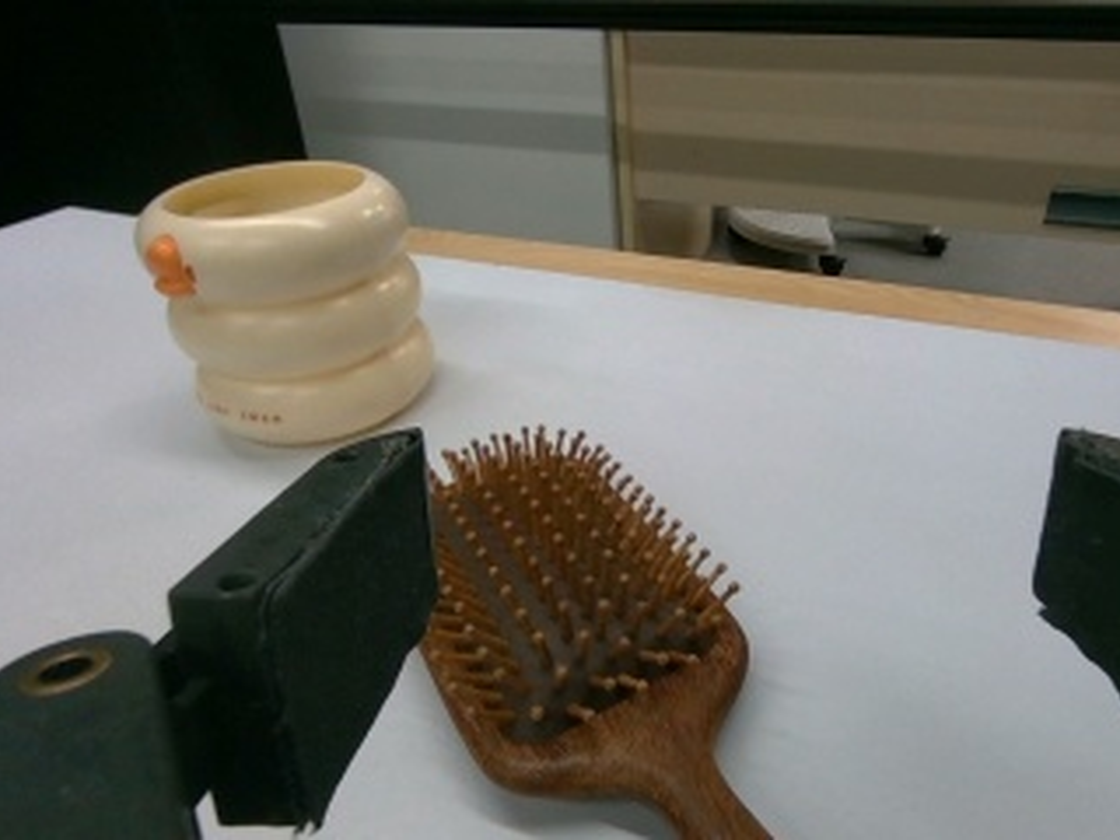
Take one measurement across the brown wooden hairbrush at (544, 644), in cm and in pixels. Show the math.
Actual size: about 8.7 cm
Endpoints: (428, 658), (738, 623)
Size in pixels = sqrt((738 - 428)^2 + (658 - 623)^2) = 312 px
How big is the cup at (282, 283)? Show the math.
Actual size: about 12.5 cm
Endpoints: (258, 167), (315, 438)
Size in pixels = sqrt((315 - 258)^2 + (438 - 167)^2) = 277 px
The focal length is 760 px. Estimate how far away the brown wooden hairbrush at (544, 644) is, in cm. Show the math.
Depth = focal length * actual size / size in pixels = 760 * 8.7 / 312 = 21.2 cm
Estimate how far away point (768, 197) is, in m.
1.491
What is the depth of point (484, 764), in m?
0.186
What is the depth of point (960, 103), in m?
1.267
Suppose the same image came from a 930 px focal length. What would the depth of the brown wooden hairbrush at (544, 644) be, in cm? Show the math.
Depth = focal length * actual size / size in pixels = 930 * 8.7 / 312 = 25.9 cm
